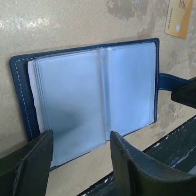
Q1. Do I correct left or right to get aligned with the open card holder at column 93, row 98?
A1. Right.

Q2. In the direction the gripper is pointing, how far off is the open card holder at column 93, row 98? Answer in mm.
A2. 35 mm.

